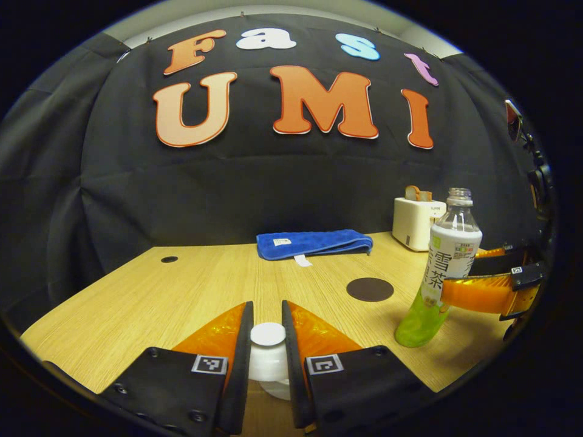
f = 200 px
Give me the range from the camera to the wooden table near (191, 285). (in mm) 378
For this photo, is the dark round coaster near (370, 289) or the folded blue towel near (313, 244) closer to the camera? dark round coaster
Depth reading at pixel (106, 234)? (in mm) 479
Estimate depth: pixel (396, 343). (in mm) 190
